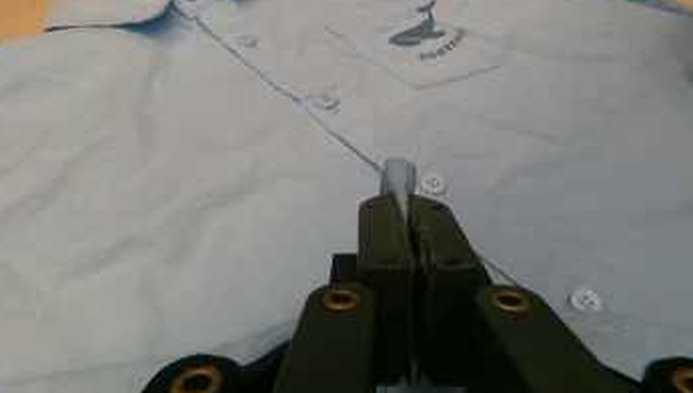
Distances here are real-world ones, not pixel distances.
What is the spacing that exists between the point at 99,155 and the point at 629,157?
9.95 inches

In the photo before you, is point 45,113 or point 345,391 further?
point 45,113

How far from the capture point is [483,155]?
0.663 ft

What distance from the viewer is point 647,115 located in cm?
21.3

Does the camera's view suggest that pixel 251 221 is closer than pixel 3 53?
Yes

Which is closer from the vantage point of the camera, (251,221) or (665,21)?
(251,221)

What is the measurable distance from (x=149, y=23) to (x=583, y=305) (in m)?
0.30

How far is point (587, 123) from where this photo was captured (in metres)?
0.21

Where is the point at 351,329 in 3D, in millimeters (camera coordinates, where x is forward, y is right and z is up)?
(65, 1, -20)

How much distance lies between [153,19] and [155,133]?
0.12 metres

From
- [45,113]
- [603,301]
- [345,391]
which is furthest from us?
[45,113]

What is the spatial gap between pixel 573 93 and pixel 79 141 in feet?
0.84

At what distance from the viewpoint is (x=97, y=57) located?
271 millimetres

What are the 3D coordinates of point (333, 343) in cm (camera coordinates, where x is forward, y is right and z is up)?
(6.2, -0.2, -2.1)

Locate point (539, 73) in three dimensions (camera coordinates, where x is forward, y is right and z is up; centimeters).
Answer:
(23.7, 10.7, 6.8)

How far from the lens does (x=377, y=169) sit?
0.20 meters

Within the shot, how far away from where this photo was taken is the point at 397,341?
0.08 meters

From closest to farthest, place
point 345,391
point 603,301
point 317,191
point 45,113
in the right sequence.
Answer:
point 345,391 → point 603,301 → point 317,191 → point 45,113

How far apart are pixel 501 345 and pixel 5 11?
1.284 feet

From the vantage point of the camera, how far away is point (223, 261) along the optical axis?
17.6 cm

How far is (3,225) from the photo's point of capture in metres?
0.19

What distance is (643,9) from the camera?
0.27 metres

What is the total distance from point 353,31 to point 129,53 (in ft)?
0.45
